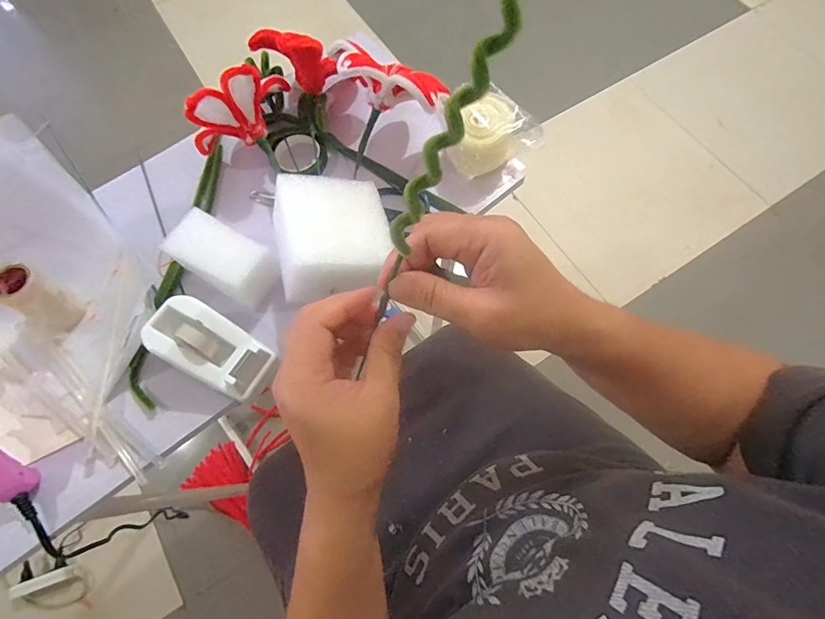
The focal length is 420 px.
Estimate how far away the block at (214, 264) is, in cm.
37.5
